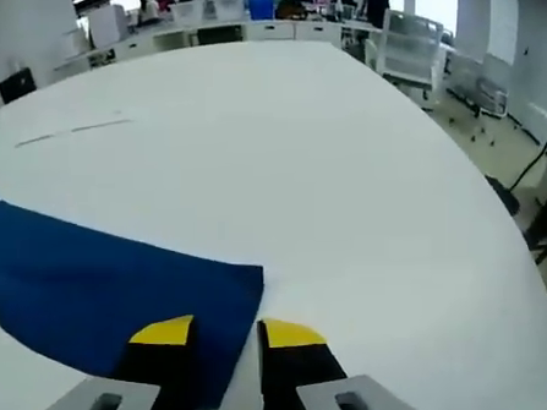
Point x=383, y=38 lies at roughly 1403mm from the camera.
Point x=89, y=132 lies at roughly 291mm from the camera.
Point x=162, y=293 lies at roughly 129mm from the camera.
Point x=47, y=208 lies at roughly 178mm from the camera.
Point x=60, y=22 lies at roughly 1649mm from the camera.
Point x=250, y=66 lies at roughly 471mm from the camera.
